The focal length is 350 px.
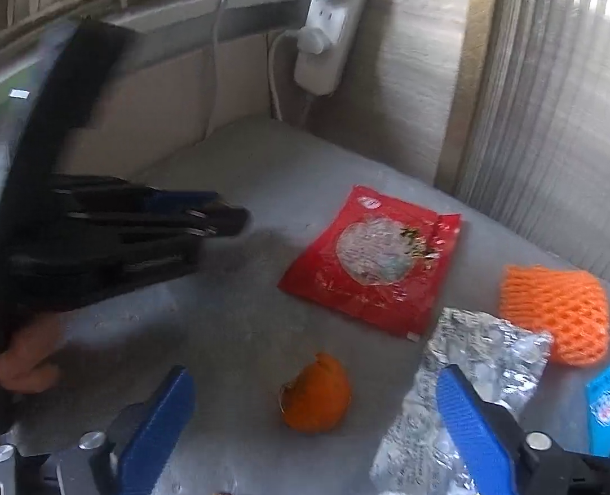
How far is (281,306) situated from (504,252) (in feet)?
0.55

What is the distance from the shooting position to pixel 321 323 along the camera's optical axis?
0.637 feet

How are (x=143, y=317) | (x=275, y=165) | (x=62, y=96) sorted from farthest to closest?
1. (x=275, y=165)
2. (x=143, y=317)
3. (x=62, y=96)

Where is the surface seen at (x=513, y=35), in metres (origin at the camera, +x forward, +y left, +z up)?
(0.203, -0.162, 0.174)

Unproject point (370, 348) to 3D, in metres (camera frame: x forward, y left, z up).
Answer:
(0.182, -0.036, -0.055)

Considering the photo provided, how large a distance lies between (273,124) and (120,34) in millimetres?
286

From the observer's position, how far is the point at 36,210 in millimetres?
93

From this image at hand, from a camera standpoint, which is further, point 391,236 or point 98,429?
point 391,236

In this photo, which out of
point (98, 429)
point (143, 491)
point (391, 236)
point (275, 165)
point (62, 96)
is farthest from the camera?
point (275, 165)

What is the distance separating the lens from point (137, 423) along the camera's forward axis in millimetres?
72

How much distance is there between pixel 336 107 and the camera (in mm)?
402

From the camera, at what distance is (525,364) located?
147 millimetres

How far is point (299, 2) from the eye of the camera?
33.8cm

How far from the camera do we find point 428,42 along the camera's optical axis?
11.06 inches

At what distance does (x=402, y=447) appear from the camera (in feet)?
0.47

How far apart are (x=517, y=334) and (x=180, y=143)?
0.34 metres

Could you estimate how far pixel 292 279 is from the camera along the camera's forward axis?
21.4 centimetres

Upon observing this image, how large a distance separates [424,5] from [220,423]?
1.209 feet

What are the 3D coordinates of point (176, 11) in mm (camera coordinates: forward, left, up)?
(249, 117, 219)

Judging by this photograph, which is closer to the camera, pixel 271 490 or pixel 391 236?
pixel 271 490

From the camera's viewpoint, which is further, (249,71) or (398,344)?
(249,71)

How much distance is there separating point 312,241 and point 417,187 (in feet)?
0.36

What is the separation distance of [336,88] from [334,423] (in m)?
0.36
